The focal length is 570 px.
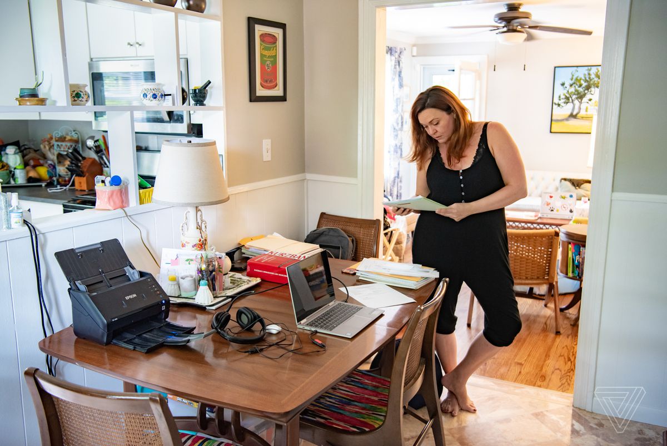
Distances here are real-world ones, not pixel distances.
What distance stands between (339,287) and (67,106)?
124 cm

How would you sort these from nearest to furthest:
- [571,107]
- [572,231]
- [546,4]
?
[572,231] < [546,4] < [571,107]

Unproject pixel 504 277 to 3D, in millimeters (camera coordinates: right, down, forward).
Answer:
(768, 242, 2549)

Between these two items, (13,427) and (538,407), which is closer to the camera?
(13,427)

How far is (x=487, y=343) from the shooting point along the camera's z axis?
8.73 feet

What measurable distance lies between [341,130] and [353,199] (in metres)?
0.42

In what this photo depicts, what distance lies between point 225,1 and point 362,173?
47.8 inches

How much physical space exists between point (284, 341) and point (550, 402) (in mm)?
1777

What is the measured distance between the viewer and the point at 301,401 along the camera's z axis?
145 cm

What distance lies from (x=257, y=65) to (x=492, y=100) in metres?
5.62

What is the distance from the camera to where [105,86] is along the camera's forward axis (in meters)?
3.53

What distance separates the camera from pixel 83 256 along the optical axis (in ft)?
6.30

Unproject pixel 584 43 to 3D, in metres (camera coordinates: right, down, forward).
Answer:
(3.22, -2.29, 7.29)

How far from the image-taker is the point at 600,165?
2658 millimetres

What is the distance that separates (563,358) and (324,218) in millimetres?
1790

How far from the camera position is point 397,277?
239 centimetres

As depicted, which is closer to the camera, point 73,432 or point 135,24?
point 73,432

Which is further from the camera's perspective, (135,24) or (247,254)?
(135,24)

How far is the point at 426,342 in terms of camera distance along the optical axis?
85.3 inches

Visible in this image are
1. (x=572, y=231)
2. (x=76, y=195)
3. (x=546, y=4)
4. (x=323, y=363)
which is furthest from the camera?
(x=546, y=4)

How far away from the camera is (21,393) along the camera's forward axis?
2014 millimetres

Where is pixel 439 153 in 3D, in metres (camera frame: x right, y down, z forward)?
(0.49, -0.32, 2.61)

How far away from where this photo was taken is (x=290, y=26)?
329cm
